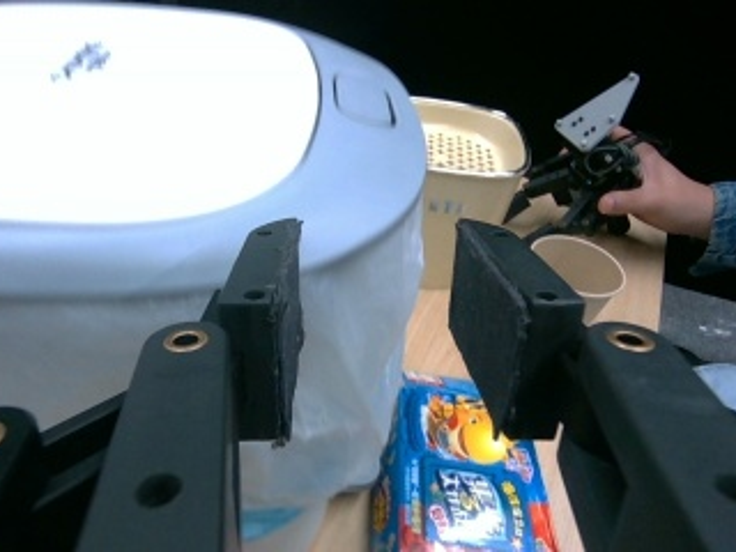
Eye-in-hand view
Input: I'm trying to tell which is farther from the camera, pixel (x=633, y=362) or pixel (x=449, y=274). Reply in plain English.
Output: Pixel (x=449, y=274), by depth.
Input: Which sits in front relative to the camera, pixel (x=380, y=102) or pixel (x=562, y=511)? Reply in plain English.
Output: Pixel (x=380, y=102) is closest.
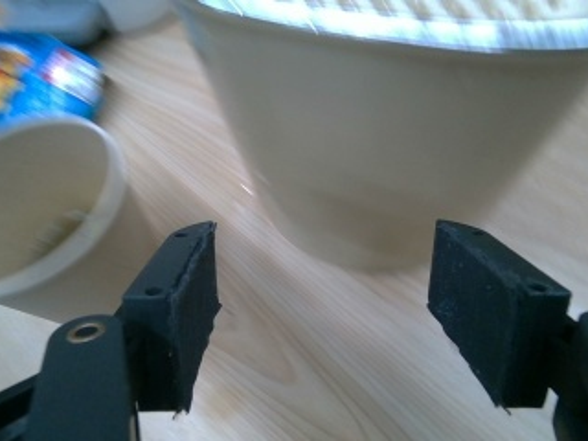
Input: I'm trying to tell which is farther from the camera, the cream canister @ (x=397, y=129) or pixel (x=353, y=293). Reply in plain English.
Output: Pixel (x=353, y=293), by depth.
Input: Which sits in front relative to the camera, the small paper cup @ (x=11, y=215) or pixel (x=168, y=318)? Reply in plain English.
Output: Pixel (x=168, y=318) is closest.
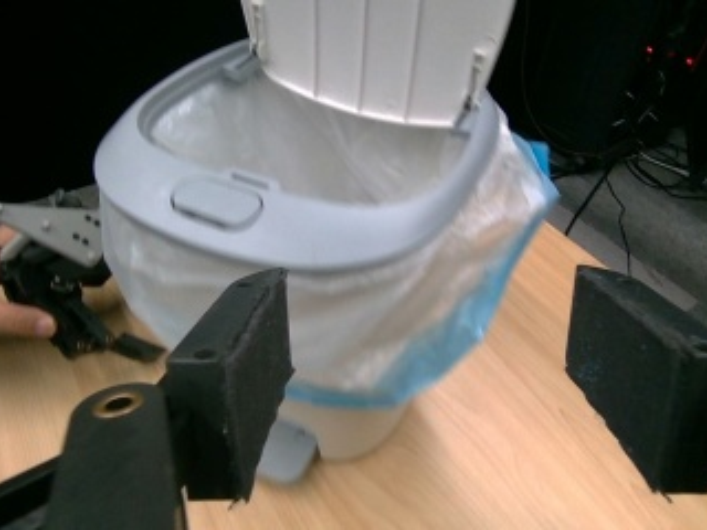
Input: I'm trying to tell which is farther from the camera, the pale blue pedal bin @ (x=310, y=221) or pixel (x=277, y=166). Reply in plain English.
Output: Pixel (x=277, y=166), by depth.
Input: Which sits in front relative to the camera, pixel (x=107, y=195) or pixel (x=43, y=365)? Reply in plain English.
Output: Pixel (x=107, y=195) is closest.
